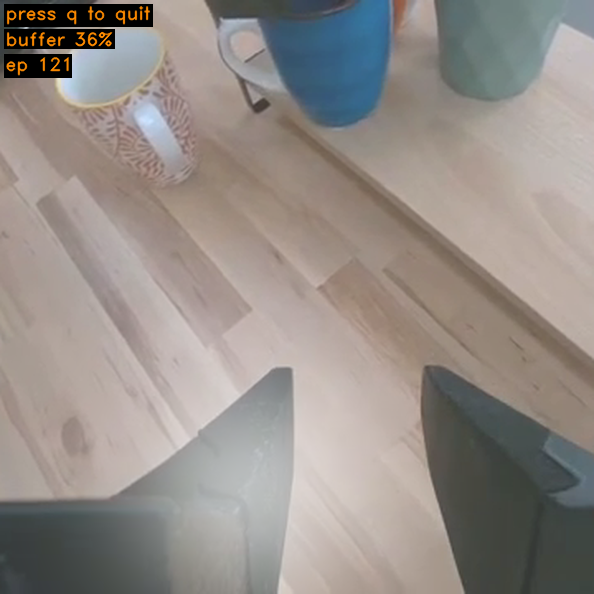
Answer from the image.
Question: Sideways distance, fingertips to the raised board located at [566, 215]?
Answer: 5.7 in to the right

